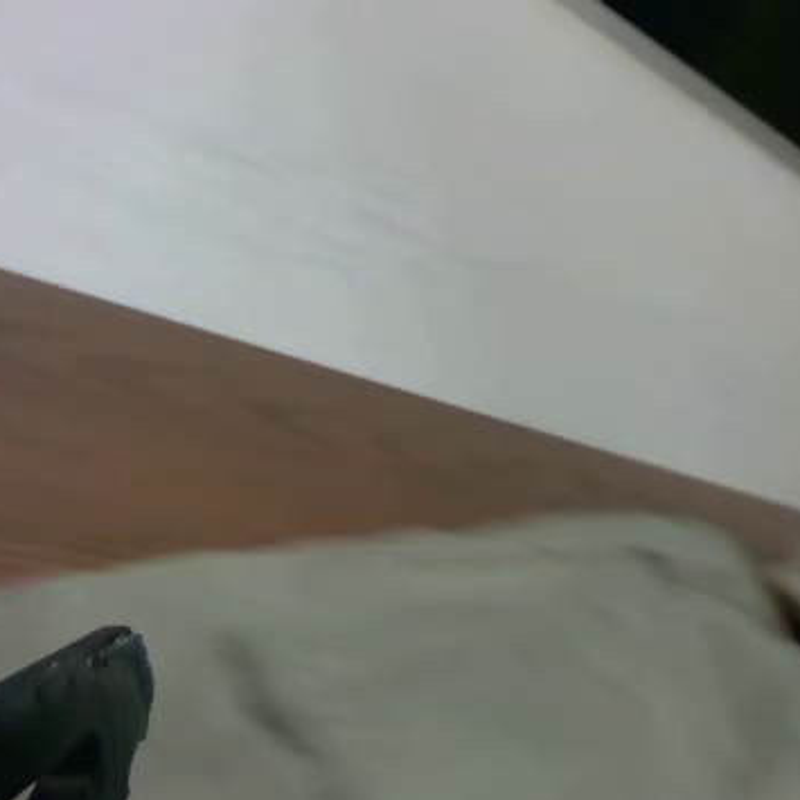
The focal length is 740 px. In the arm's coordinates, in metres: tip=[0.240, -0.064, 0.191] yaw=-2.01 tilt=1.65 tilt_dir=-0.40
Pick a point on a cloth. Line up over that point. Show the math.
Cloth: at (363, 717)
Where the gripper would land: below the image
Offset right in the image ≈ 0.034 m
Offset up in the image ≈ 0.164 m
Image right, in the arm's axes = (cos(yaw), sin(yaw)) = (cos(-2.01), sin(-2.01)) = (-0.425, -0.905)
Image up, in the arm's axes = (-sin(yaw), cos(yaw)) = (0.905, -0.425)
Move = offset right * image right + offset up * image up = 0.034 * (-0.425, -0.905) + 0.164 * (0.905, -0.425) = (0.134, -0.100) m
Target = tip + move = (0.240, -0.064) + (0.134, -0.100) = (0.374, -0.164) m
Distance to move = sqrt(0.134^2 + (-0.100)^2) = 0.167 m
Lined up before the move (within 0.02 m)? 0.167 >= 0.02, so no
